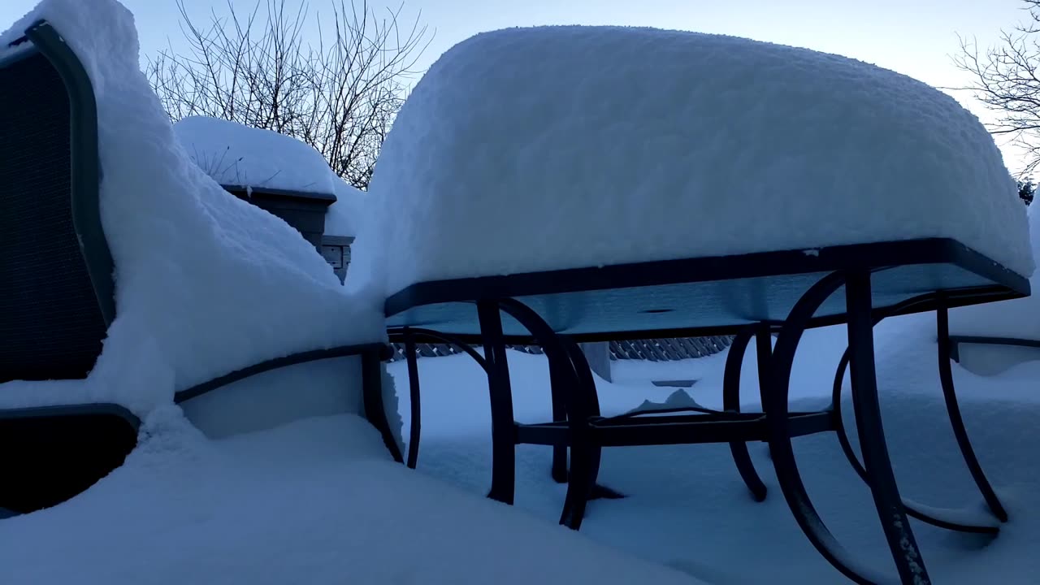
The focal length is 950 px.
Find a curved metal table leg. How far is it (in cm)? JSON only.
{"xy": [575, 409], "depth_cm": 243.0}
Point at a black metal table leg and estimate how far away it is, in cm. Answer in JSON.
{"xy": [877, 433], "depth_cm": 200.3}
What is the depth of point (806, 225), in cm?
188.2
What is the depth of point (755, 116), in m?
1.95
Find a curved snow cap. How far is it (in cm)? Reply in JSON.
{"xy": [672, 156], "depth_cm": 198.5}
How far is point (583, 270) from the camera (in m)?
2.03
